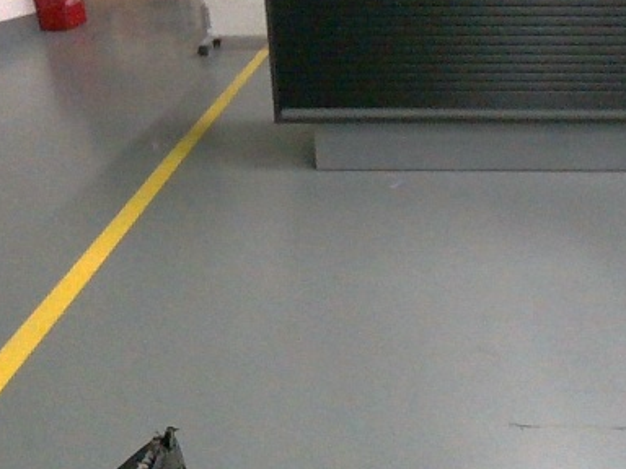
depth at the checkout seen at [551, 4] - 158.5 cm
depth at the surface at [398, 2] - 162.8 cm
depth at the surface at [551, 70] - 164.6 cm
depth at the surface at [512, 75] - 166.0 cm
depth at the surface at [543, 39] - 161.9 cm
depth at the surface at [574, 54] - 162.3 cm
